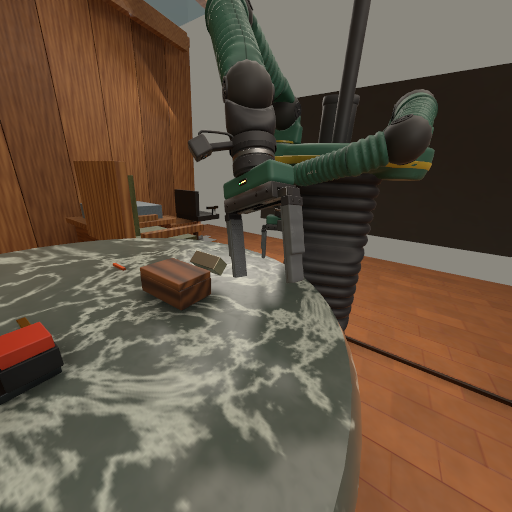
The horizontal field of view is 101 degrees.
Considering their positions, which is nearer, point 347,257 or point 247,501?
point 247,501

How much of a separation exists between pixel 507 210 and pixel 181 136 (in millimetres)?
6341

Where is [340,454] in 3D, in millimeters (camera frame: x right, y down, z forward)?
(101, 237, 250)

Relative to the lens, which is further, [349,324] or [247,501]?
[349,324]

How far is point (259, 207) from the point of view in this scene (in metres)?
0.330

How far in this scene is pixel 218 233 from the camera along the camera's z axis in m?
4.695

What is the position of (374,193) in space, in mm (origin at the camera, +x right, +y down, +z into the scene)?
(402, -212, 711)

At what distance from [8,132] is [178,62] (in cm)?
265.6

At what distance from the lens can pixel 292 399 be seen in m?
0.311

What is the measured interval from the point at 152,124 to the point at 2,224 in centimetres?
233.6

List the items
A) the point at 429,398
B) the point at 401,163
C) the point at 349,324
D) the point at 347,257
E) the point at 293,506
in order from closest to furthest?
the point at 293,506, the point at 401,163, the point at 347,257, the point at 429,398, the point at 349,324

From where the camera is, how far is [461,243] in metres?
4.513

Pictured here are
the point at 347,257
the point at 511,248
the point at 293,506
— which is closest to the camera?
the point at 293,506

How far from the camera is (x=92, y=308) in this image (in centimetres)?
49.3

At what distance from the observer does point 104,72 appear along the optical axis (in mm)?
2712

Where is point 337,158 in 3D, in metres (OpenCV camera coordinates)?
(0.198, -0.237, 0.510)

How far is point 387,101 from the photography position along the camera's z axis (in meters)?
4.590

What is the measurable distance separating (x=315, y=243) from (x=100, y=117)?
138.72 inches

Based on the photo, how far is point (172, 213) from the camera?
13.187 ft

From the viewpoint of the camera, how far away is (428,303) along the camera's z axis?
2251 mm

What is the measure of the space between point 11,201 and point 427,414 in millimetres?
4051

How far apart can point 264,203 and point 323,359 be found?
302 millimetres

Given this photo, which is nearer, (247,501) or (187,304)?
(247,501)
